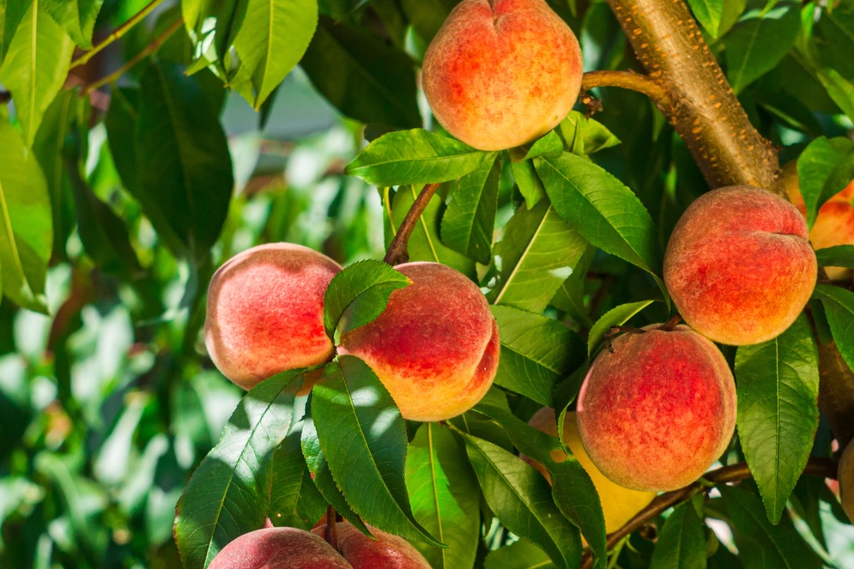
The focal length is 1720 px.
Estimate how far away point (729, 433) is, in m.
0.78
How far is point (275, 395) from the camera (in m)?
0.71
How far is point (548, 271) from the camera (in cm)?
81.9
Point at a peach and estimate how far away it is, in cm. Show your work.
Position in the image: (657, 408)
Edges: (618, 483), (695, 331)
Size in the image = √((695 − 618)² + (483 − 331)²) = 170 px
Actual size ≈ 7.6 cm
Depth = focal length × actual size / size in the image = 1720 × 7.6 / 170 = 76.9 cm
